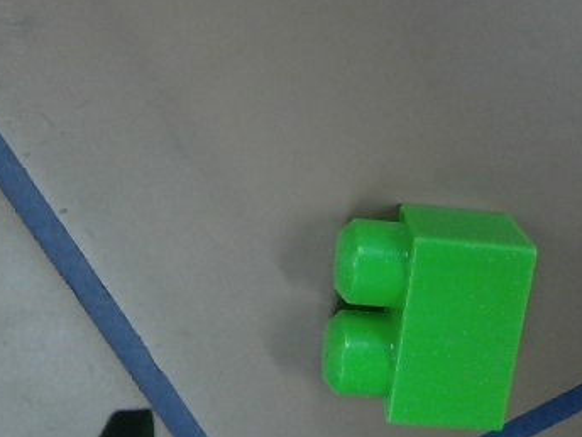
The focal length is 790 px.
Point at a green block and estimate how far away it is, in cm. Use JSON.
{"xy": [435, 283], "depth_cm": 23.2}
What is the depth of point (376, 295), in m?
0.239
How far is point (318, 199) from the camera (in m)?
0.258
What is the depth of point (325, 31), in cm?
24.4
